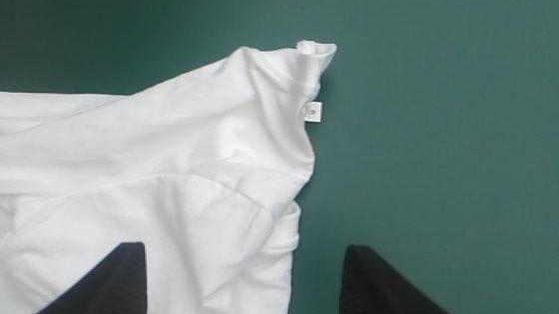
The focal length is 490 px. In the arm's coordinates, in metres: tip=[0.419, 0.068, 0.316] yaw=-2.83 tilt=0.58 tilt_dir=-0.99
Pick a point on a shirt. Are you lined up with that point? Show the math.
Shirt: pixel (141, 192)
Where the gripper would land: (293, 259)
Offset right in the image ≈ -0.114 m
Offset up in the image ≈ 0.046 m
Image right, in the arm's axes = (cos(yaw), sin(yaw)) = (cos(-2.83), sin(-2.83)) = (-0.952, -0.307)
Image up, in the arm's axes = (-sin(yaw), cos(yaw)) = (0.307, -0.952)
Move = offset right * image right + offset up * image up = -0.114 * (-0.952, -0.307) + 0.046 * (0.307, -0.952) = (0.123, -0.009) m
Target = tip + move = (0.419, 0.068) + (0.123, -0.009) = (0.542, 0.059) m
Length of the move = sqrt(0.123^2 + (-0.009)^2) = 0.123 m
Lined up (within 0.02 m)? 0.123 >= 0.02, so no
